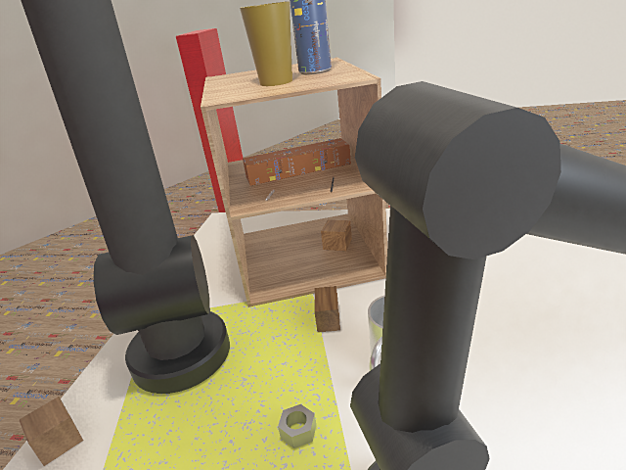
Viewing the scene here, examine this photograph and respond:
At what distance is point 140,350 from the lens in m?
0.618

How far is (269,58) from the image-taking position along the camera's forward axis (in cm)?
61.9

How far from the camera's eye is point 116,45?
1.530 ft

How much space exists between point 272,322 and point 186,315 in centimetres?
16.4

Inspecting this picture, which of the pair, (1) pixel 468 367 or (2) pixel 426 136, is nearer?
(2) pixel 426 136

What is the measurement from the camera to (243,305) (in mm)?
739

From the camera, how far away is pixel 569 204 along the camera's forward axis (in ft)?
0.837

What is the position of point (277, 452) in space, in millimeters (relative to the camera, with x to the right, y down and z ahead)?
(-40, 245, 494)

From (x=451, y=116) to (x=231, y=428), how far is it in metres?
0.461

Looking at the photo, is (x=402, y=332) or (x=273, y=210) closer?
(x=402, y=332)

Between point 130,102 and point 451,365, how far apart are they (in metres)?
0.421

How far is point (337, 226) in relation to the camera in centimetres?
84.0

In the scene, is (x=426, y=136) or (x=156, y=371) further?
(x=156, y=371)

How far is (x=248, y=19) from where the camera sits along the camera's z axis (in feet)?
1.960

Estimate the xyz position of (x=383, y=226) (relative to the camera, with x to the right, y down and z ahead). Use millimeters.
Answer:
(114, -13, 707)

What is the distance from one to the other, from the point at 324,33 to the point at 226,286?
0.453 metres

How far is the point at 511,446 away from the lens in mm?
472
